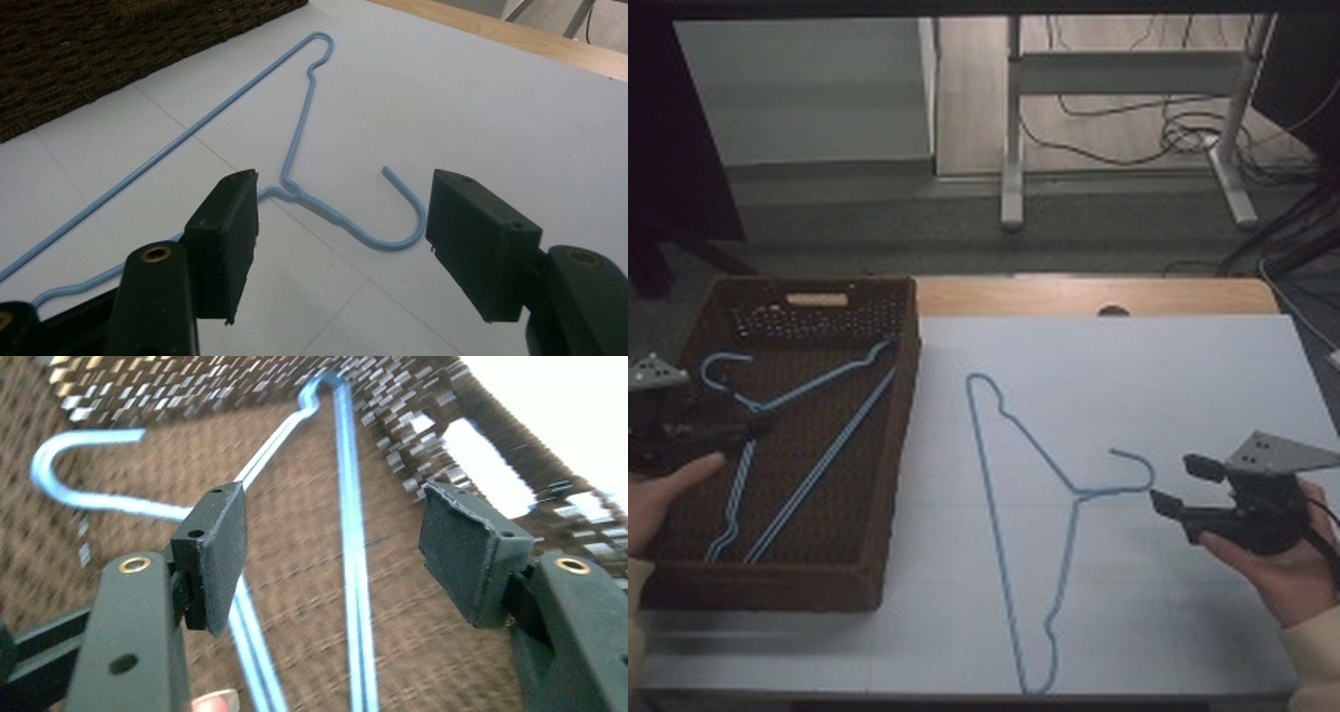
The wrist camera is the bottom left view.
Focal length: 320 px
(1) What's the camera's distance to the basket floor at (297, 595)? Use a full sentence.
Solution: The camera is separated from the basket floor at (297, 595) by 22.2 centimetres.
(2) Camera-to-surface at (439, 494) range? Use a full sentence.
Solution: Relative to the camera, the surface at (439, 494) sits at a depth of 10.4 centimetres.
(3) Work out whether the surface at (600, 524) or the surface at (333, 394) is the more distant one. Use a full sentence.
Solution: Seen from the camera, of the surface at (600, 524) and the surface at (333, 394) the further one is the surface at (333, 394).
(4) Tell me the distance from the viewpoint to the surface at (46, 673). Use a full sentence.
Solution: The distance from the camera to the surface at (46, 673) is 6.0 centimetres.
(5) How far away does the surface at (326, 489) sit from the point where this was shot? Use a full sentence.
Solution: The distance from the camera to the surface at (326, 489) is 26.9 centimetres.
(6) In this picture, how far from the camera is the surface at (301, 515)? Use a full sentence.
Solution: The distance between the lens and the surface at (301, 515) is 25.4 centimetres.
(7) Estimate depth: the surface at (361, 438). Use a full sentence.
Solution: The surface at (361, 438) is at a depth of 30.5 centimetres.
(8) how far away is the basket floor at (297, 595) from the surface at (326, 489)
Use a full sentence.
Solution: The 3D distance between the surface at (326, 489) and the basket floor at (297, 595) comes to 9.5 centimetres.
